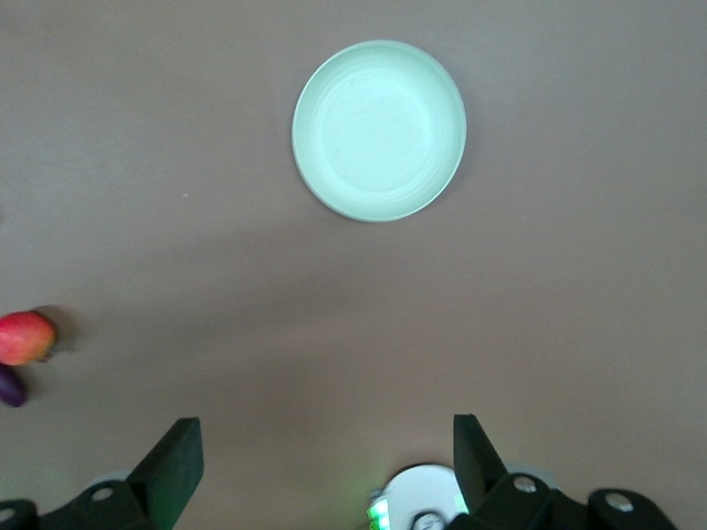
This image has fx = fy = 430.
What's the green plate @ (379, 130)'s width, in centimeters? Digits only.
22.7
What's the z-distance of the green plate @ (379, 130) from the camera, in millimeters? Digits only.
568
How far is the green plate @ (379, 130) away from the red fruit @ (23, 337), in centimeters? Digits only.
58.5
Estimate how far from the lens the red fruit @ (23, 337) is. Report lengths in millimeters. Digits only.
610
